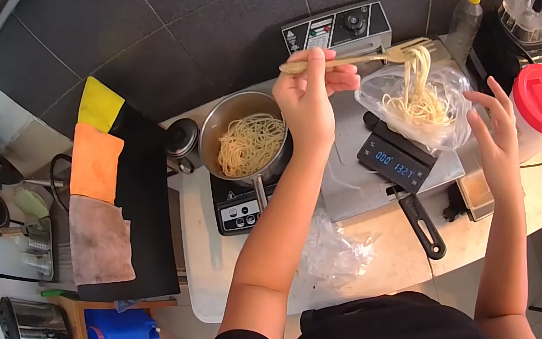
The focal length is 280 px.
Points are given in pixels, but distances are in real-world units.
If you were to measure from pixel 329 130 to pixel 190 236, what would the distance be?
1.903 ft

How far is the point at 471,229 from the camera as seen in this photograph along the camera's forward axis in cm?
50.2

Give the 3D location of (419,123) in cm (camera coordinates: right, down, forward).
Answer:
(24.7, -7.6, 41.3)

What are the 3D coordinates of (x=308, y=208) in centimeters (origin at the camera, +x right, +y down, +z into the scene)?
(4.2, 4.5, 31.4)

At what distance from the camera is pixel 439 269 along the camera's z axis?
1.641 ft

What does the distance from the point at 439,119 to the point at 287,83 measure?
0.316 metres

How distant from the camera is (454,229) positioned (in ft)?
1.707

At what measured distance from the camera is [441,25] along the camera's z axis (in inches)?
22.28

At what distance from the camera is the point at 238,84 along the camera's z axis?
752mm

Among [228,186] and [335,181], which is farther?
[228,186]

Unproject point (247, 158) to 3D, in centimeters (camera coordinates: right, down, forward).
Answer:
(-5.6, -2.5, 66.3)

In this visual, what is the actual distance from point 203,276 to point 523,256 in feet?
2.246

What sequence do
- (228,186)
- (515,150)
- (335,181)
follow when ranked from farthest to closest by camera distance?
(228,186) → (335,181) → (515,150)

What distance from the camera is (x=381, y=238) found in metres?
0.578

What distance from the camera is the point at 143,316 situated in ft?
3.763

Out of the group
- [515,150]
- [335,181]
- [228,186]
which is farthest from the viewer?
[228,186]

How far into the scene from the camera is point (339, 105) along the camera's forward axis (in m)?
0.537

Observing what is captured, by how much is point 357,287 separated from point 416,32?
2.202ft

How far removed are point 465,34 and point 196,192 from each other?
841mm

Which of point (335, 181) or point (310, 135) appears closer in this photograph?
point (310, 135)

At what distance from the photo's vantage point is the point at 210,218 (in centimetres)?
73.3

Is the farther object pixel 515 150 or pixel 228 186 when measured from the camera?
pixel 228 186

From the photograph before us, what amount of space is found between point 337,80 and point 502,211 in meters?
0.238
